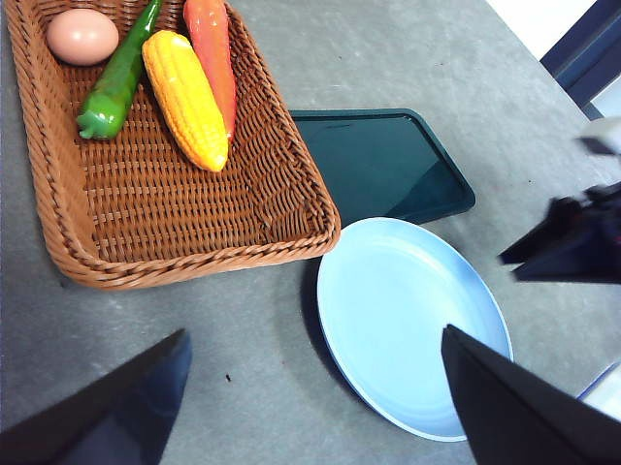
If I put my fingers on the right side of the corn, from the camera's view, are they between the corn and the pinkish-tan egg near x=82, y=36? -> no
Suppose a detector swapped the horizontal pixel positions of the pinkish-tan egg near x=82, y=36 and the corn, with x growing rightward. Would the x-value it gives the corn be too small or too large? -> too small
